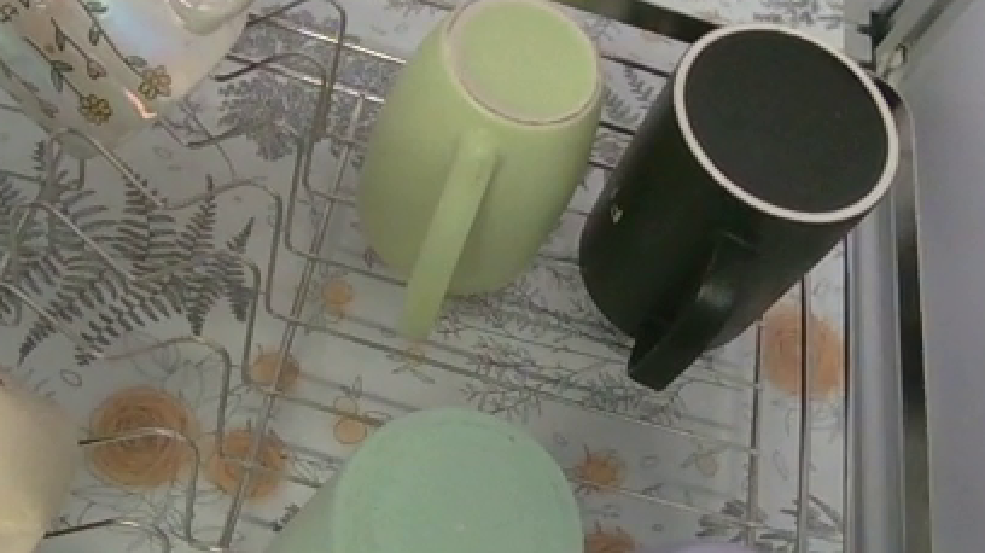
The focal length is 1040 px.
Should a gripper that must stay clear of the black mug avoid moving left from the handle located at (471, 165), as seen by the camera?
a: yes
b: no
b: no
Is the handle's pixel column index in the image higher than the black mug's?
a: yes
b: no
b: no
